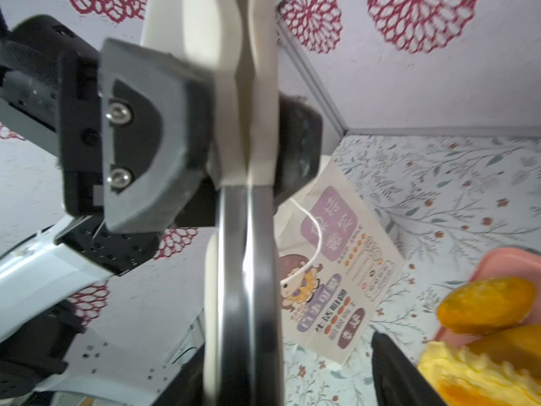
### Which half of the picture (right or left) would you mask so that the orange oval pastry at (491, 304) stays visible?
left

### From the camera's view, which way, left or right, would the orange oval pastry need to slide to meet the gripper?
left

